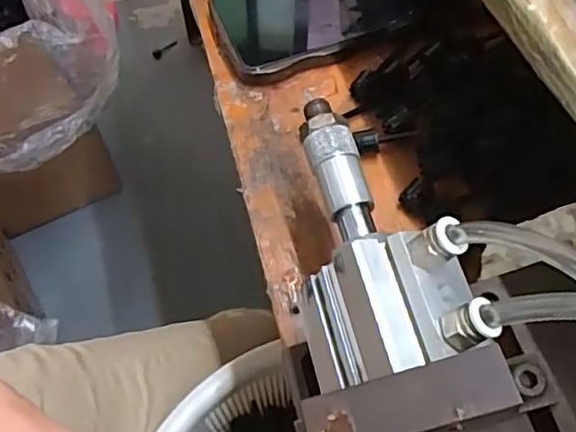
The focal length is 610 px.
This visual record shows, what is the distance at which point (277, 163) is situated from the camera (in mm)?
367

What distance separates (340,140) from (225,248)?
39.18 inches

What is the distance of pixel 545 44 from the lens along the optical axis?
226mm

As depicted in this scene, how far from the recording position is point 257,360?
0.499 m

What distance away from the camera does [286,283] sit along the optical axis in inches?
13.16

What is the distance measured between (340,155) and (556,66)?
0.098 metres

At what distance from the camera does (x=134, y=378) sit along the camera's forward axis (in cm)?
49.3

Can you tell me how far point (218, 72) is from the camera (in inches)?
15.40

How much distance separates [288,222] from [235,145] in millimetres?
61

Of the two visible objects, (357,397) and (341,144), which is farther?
(341,144)

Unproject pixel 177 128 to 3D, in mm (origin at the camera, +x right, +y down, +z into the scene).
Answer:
(-229, -182, 1247)

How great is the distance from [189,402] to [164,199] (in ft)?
2.679

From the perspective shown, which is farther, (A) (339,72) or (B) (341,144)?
(A) (339,72)

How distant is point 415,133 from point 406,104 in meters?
0.021

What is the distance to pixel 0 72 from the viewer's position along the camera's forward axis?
761 millimetres

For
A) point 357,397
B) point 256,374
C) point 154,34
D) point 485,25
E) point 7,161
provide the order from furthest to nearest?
1. point 154,34
2. point 7,161
3. point 256,374
4. point 485,25
5. point 357,397

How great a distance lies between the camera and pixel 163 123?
1247 mm

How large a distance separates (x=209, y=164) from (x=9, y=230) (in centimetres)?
40.0

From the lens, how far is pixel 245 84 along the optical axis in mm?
387

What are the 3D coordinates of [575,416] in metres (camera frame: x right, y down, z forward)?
(0.115, 0.079, 0.262)

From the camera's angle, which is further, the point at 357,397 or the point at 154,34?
the point at 154,34

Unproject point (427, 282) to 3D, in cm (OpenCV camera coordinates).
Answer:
(5.2, 2.5, 24.0)

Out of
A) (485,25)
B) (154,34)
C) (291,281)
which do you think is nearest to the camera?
(291,281)
